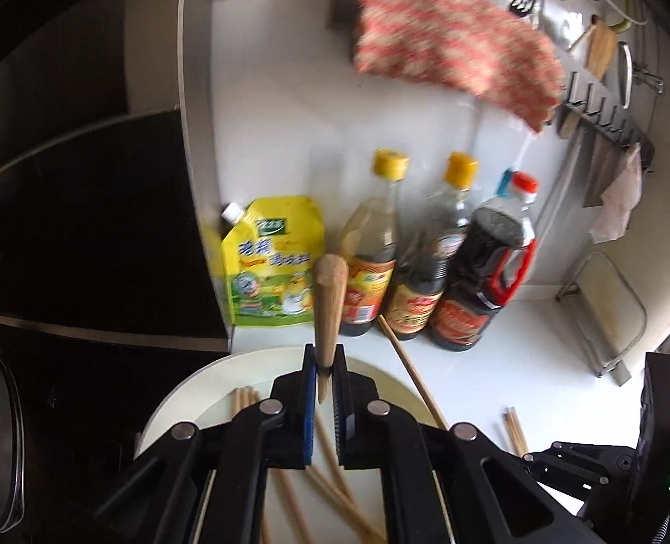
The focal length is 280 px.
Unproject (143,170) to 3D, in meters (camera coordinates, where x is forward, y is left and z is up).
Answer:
(0.186, 0.160, 0.088)

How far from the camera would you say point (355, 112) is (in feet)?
0.853

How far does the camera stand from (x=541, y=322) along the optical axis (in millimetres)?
444

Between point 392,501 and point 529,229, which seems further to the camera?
point 529,229

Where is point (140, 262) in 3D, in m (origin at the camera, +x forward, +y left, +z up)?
(0.247, 0.206, 0.012)

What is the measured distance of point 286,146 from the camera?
277 millimetres

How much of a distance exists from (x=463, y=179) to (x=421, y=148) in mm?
75

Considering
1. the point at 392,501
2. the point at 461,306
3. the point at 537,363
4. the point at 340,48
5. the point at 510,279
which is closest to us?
the point at 392,501

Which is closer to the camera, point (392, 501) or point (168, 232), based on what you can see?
point (392, 501)

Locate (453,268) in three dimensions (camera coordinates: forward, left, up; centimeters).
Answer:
(33.8, -15.2, 0.6)

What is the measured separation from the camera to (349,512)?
0.196m

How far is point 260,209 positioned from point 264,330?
0.167m

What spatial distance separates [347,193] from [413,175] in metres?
0.082

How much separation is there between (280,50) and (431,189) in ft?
0.780

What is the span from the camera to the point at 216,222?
0.965ft

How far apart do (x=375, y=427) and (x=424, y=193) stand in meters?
0.312

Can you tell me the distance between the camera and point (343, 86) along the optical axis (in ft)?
0.787

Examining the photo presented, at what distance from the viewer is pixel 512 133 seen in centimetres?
27.7

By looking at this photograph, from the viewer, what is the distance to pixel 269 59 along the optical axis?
211 mm

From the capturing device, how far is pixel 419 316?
0.351 metres

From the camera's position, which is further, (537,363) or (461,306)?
(537,363)

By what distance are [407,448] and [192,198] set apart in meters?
0.235

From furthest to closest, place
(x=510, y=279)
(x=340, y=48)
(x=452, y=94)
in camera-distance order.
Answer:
1. (x=510, y=279)
2. (x=452, y=94)
3. (x=340, y=48)
